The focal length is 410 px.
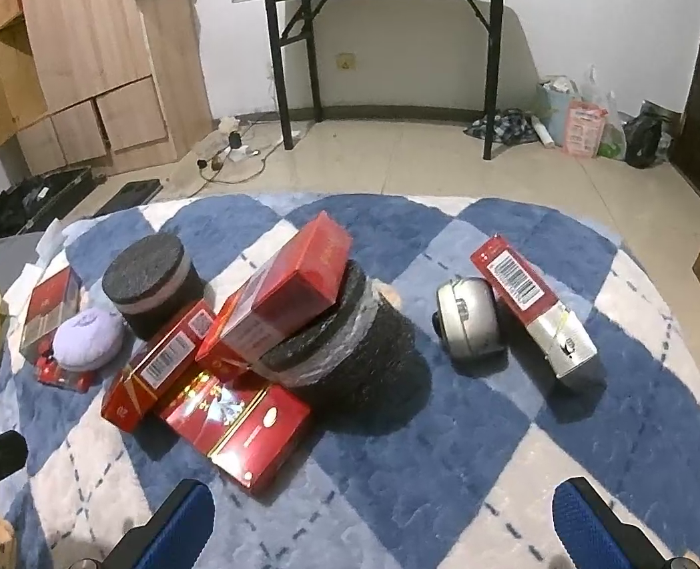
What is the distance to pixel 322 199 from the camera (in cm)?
41.0

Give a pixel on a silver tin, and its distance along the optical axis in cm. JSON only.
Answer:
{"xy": [468, 318], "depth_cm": 22.8}

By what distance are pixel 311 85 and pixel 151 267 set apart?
2036 mm

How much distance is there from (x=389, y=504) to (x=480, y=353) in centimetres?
10.3

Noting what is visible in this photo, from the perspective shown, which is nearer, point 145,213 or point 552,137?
point 145,213

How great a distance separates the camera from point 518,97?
1864 millimetres

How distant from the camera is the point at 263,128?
6.871 feet

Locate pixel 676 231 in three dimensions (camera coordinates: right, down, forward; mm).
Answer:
(1319, -295, 1298)

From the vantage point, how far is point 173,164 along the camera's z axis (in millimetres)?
1912

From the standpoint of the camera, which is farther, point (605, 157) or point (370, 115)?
point (370, 115)

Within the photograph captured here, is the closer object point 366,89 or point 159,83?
point 159,83

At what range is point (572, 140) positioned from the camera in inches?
68.04

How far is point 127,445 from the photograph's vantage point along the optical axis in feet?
0.811

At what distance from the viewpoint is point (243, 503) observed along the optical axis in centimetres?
20.9

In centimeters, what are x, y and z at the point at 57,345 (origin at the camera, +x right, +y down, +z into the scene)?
(-24.8, 3.7, 28.2)

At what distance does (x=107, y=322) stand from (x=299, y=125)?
79.15 inches

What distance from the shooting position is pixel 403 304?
0.296 metres

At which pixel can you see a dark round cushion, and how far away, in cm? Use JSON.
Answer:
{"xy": [351, 334], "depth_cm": 19.7}

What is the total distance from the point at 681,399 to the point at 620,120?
2088 mm
